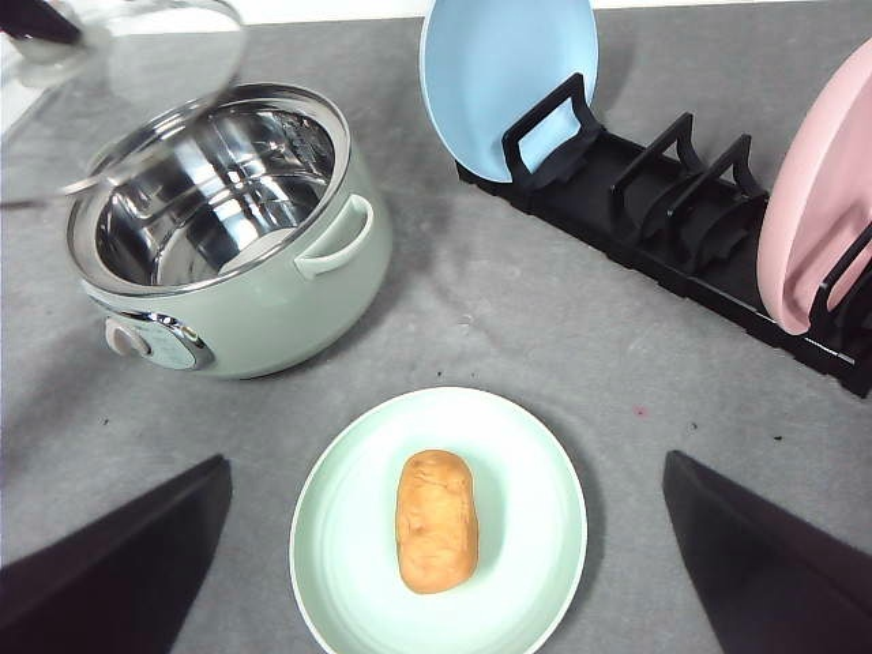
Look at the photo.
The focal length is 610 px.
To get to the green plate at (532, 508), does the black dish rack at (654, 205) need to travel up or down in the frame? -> Down
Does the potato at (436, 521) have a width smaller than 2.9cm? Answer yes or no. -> No
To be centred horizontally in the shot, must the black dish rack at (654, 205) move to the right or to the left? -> Left
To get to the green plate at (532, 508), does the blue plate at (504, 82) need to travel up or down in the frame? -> Down
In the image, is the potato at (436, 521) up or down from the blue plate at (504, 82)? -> Down
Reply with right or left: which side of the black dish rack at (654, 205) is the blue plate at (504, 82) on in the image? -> Left
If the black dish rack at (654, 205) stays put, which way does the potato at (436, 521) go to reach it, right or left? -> Right
